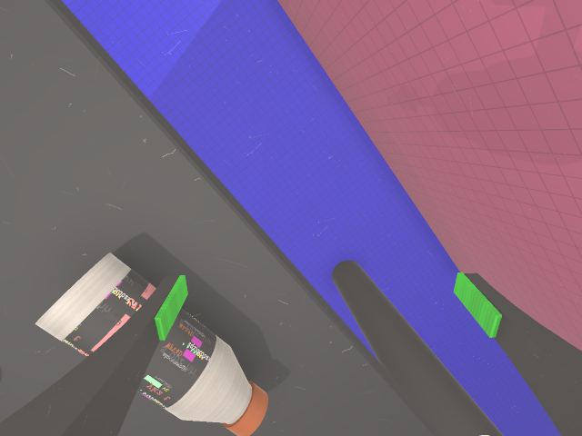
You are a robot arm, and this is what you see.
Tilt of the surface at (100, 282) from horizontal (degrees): 55 degrees
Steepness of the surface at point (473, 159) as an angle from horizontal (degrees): 90 degrees
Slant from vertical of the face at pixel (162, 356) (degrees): 61 degrees
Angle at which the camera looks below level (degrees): 73 degrees
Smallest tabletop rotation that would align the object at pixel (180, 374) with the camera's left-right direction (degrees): 47 degrees
